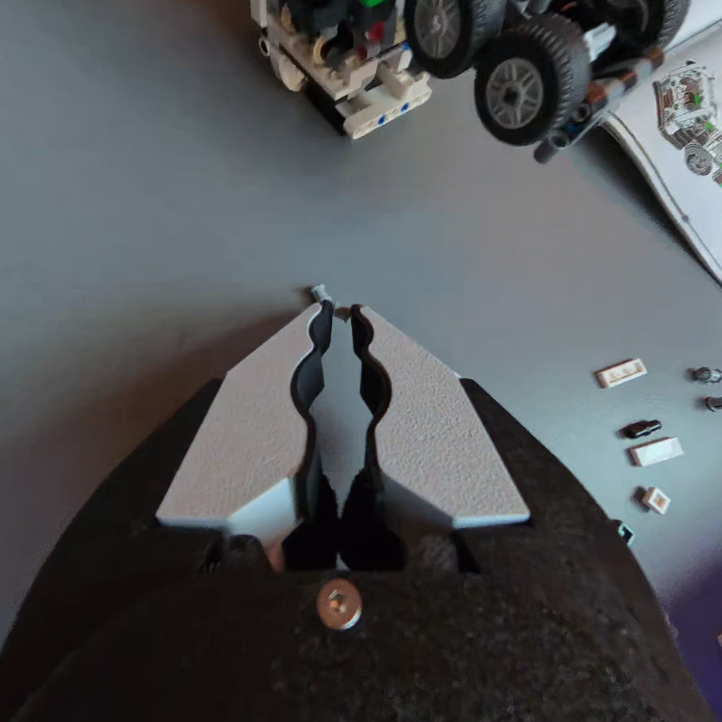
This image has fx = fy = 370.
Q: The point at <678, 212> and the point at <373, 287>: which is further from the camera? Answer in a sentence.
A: Of the point at <678, 212> and the point at <373, 287>, the one sitting further away is the point at <678, 212>.
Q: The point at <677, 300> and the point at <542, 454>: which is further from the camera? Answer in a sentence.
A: Of the point at <677, 300> and the point at <542, 454>, the one sitting further away is the point at <677, 300>.
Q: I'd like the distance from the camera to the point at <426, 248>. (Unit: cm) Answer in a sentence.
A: The distance between the lens and the point at <426, 248> is 18.6cm.
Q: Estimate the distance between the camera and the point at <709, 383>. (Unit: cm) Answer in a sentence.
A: From the viewpoint of this photo, the point at <709, 383> is 19.6cm away.
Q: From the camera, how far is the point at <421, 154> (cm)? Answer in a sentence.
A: In this image, the depth of the point at <421, 154> is roughly 19.9cm.
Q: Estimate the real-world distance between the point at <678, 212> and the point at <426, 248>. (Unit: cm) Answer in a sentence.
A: A straight line from the point at <678, 212> to the point at <426, 248> would be 14.9cm long.
